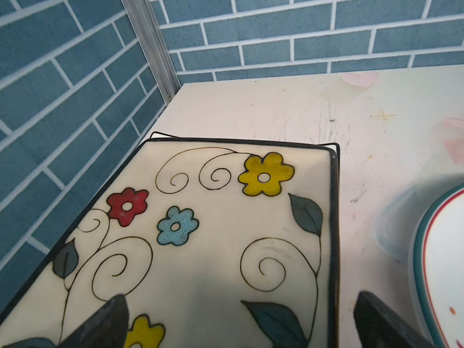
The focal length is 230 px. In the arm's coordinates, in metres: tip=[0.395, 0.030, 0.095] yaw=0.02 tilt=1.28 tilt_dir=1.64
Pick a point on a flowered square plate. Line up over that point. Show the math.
Flowered square plate: at (206, 232)
Going straight down, the gripper lands at: (253, 340)
Gap right in the image ≈ -0.035 m
Gap up in the image ≈ 0.071 m
Image right, in the arm's axes = (cos(yaw), sin(yaw)) = (cos(0.02), sin(0.02)) = (1.000, 0.020)
Image up, in the arm's axes = (-sin(yaw), cos(yaw)) = (-0.020, 1.000)
Move = gap right × image right + gap up × image up = -0.035 × (1.000, 0.020) + 0.071 × (-0.020, 1.000) = (-0.036, 0.070) m
New position = tip + move = (0.395, 0.030) + (-0.036, 0.070) = (0.359, 0.100) m
Distance to move = √((-0.036)² + 0.070²) = 0.079 m
Lined up before the move (within 0.02 m)? 0.079 ≥ 0.02, so no
